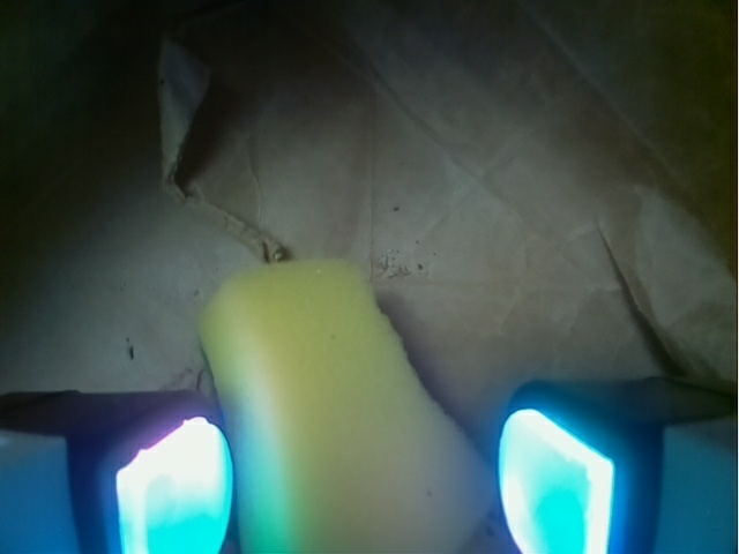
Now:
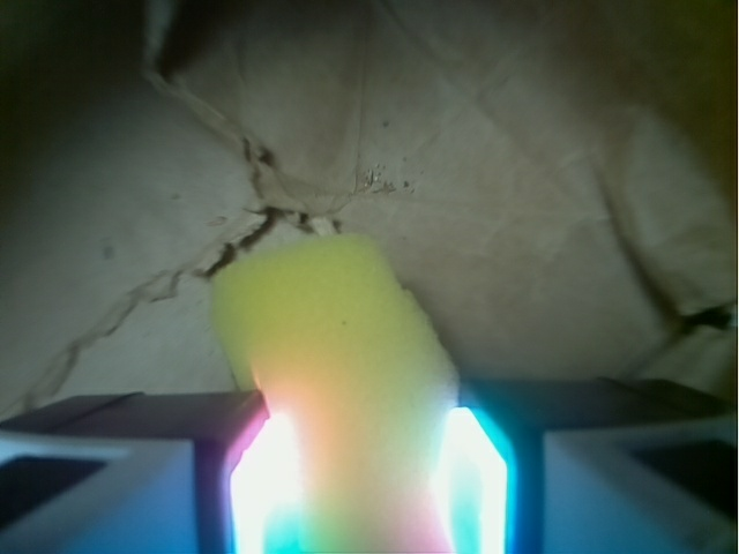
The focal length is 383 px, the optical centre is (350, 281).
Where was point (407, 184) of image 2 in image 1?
[420, 266]
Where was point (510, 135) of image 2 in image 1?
[519, 213]
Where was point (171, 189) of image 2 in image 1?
[193, 286]
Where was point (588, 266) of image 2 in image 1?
[602, 337]
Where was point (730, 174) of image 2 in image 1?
[737, 252]
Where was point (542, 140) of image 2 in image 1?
[550, 216]
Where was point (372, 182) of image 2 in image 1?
[387, 268]
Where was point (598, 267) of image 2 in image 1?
[612, 338]
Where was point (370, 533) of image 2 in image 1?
out of view
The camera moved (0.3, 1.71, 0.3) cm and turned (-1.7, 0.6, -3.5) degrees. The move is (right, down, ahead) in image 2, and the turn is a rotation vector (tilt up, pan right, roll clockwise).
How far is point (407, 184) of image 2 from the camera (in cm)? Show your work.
In image 1: (420, 266)
Lens distortion: small
Corrected for the turn = (420, 266) rotated by (1.7, -0.6, 3.5) degrees = (417, 259)
Disparity in y = 259 - 184 = 75 px
Pixels from centre = 259 - 281 = -22 px
Depth = (focal length · move down - pixels from centre · move ahead) / disparity = (383 · 1.71 - (-22) · 0.3) / 75 = (654.93 - (-6.6)) / 75 = 661.53 / 75 = 8.8 cm
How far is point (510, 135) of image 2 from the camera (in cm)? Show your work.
In image 1: (519, 213)
Lens distortion: small
Corrected for the turn = (519, 213) rotated by (1.7, -0.6, 3.5) degrees = (519, 212)
Disparity in y = 212 - 135 = 77 px
Pixels from centre = 212 - 281 = -69 px
Depth = (focal length · move down - pixels from centre · move ahead) / disparity = (383 · 1.71 - (-69) · 0.3) / 77 = (654.93 - (-20.7)) / 77 = 675.63 / 77 = 8.8 cm
